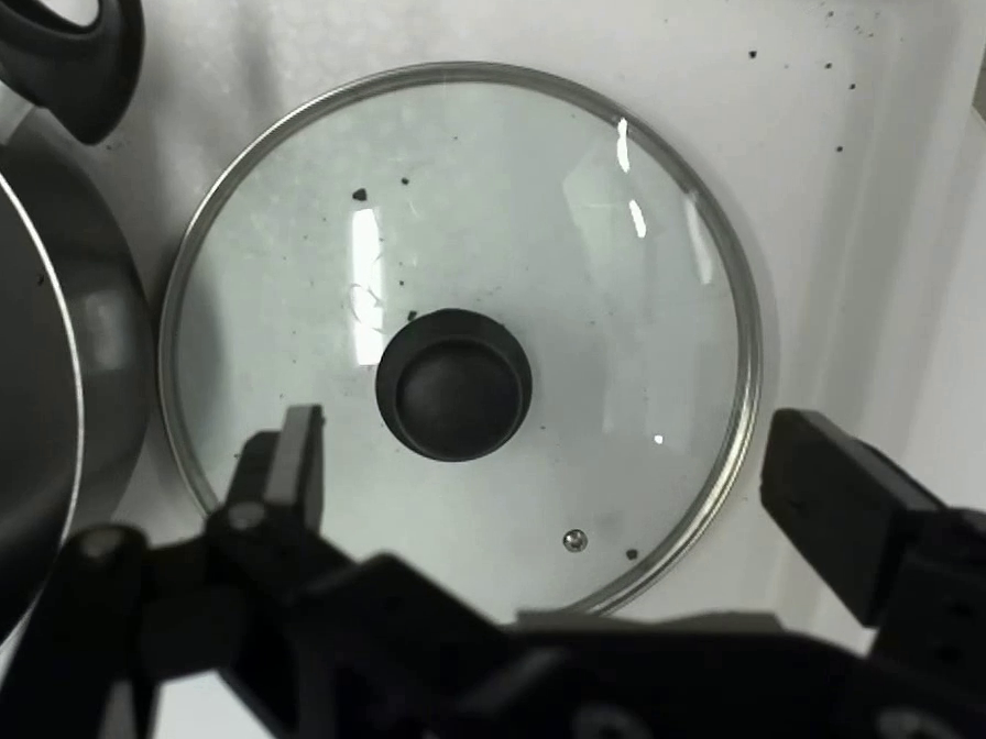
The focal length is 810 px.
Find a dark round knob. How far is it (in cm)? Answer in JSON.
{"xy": [453, 368], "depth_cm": 28.4}
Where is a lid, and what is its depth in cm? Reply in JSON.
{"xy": [462, 273], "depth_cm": 33.9}
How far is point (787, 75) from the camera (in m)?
0.310
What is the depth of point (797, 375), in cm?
32.8
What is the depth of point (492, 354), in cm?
28.5
